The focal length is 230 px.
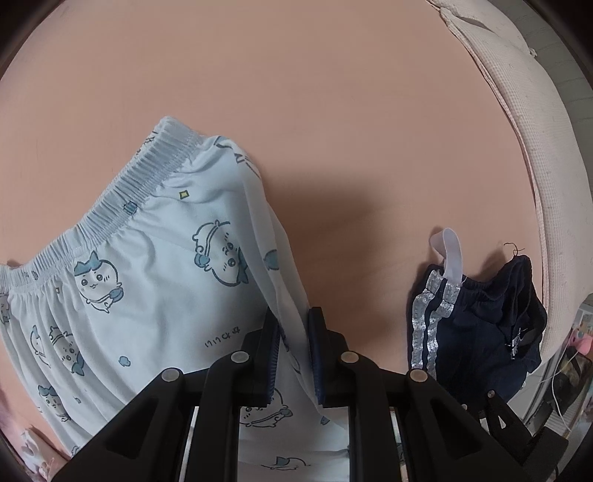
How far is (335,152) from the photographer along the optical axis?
12.1cm

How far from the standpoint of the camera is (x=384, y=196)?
0.136 m

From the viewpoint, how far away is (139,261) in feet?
0.319

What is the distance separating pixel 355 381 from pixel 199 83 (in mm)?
151

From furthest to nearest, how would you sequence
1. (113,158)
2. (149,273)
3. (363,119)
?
1. (363,119)
2. (149,273)
3. (113,158)

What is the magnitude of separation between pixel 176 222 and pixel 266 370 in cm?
8.0

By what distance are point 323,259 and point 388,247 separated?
0.157 feet

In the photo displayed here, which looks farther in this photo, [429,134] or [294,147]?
[429,134]

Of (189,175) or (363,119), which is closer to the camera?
(189,175)

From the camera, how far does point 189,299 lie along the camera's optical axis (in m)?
0.103

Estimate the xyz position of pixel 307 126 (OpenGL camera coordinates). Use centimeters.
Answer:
(0.8, 6.7, -11.3)

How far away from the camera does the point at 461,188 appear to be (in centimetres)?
15.3

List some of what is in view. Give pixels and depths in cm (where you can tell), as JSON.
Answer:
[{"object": "elastic waistband", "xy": [122, 208]}, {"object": "pink bed", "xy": [334, 111], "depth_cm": 11.9}]

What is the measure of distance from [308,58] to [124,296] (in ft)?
0.607

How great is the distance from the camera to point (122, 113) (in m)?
0.073

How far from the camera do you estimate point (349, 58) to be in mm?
123

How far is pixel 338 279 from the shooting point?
0.128m

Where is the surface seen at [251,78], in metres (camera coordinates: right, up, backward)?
(-0.024, 0.094, -0.098)
